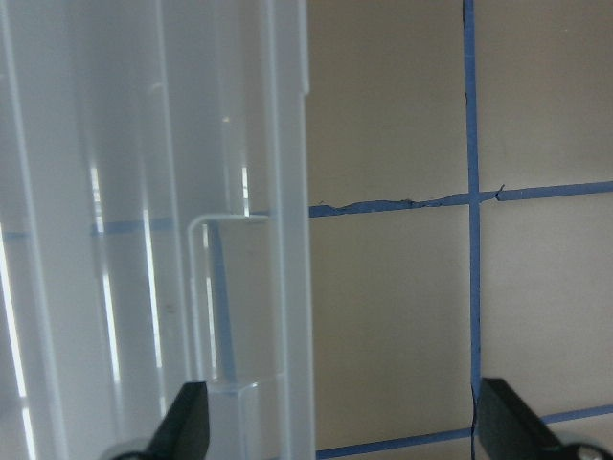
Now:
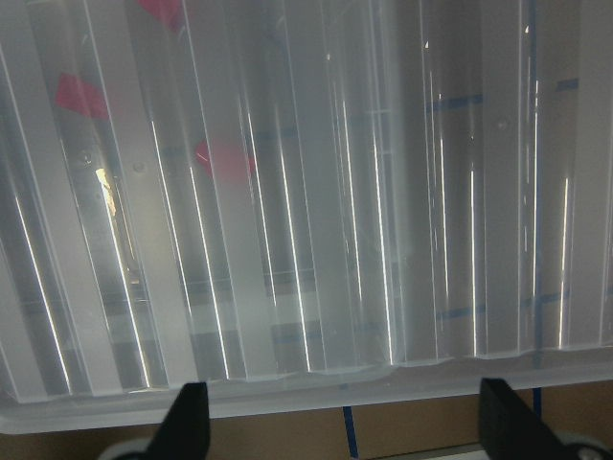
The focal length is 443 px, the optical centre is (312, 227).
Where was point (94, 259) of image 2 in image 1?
out of view
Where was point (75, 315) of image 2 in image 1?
out of view
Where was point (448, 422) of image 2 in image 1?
out of view
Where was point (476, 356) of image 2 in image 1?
out of view
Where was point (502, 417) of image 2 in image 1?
on the gripper
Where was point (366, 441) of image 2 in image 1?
out of view
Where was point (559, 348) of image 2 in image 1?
out of view
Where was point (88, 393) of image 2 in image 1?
out of view
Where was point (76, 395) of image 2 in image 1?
out of view
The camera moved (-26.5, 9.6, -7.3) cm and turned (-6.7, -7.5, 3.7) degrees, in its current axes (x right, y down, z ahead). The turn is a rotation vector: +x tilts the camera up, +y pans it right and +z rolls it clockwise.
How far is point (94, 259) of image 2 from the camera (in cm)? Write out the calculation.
Same point in image 1: out of view, so can't triangulate
Depth ~ 33.1 cm
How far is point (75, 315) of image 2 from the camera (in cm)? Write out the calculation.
Same point in image 1: out of view, so can't triangulate
Depth ~ 34.2 cm
